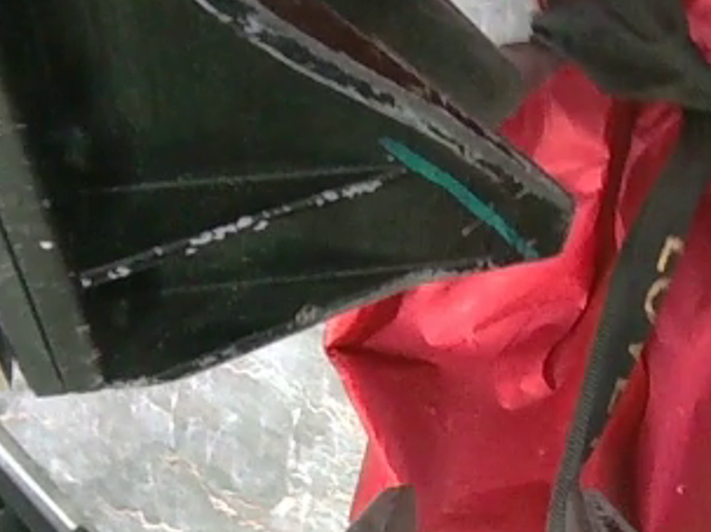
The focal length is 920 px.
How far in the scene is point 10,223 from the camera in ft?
0.37

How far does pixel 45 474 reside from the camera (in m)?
0.48

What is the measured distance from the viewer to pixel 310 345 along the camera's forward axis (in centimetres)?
33.4

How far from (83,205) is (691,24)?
0.385 ft

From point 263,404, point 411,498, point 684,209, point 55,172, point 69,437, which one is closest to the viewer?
point 55,172

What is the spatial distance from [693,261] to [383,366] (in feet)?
0.28

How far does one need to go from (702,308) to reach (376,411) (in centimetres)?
8.6

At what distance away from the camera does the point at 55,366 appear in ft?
0.43

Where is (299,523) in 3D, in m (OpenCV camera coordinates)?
(-0.021, 0.096, 0.339)

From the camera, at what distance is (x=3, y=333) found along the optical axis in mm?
131

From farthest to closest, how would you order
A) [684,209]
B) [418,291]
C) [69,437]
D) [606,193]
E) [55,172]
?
1. [69,437]
2. [418,291]
3. [606,193]
4. [684,209]
5. [55,172]

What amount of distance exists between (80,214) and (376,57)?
4.3 cm

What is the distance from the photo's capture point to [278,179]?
0.13 metres

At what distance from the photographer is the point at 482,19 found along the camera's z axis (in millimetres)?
279

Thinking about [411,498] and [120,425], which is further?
[120,425]

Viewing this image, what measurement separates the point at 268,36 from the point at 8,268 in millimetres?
42

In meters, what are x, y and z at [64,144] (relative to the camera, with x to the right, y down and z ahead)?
(-0.034, -0.014, 0.119)

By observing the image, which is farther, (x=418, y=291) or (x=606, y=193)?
(x=418, y=291)

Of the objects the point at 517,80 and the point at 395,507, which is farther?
the point at 517,80

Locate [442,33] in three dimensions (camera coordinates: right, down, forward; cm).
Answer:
(1.6, -4.1, 16.8)

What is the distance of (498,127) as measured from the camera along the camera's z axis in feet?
0.61

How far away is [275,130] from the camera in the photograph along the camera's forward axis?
128 mm

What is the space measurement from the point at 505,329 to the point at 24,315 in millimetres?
126
